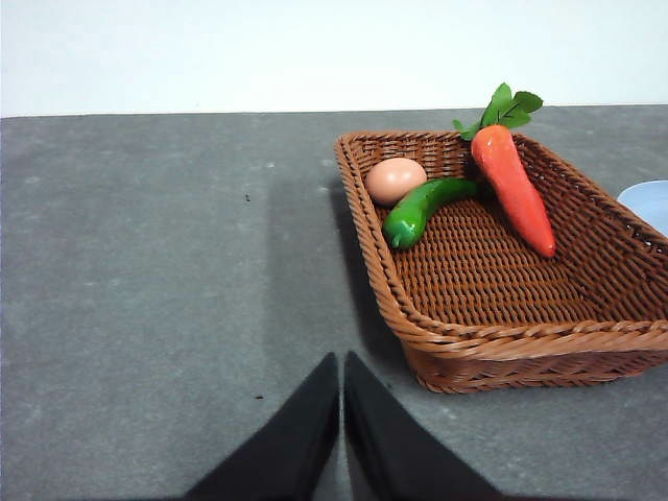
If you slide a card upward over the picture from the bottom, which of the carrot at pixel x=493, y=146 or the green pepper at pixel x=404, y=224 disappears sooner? The green pepper
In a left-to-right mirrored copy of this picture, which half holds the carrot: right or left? Left
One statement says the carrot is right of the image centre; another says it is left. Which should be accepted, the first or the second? The first
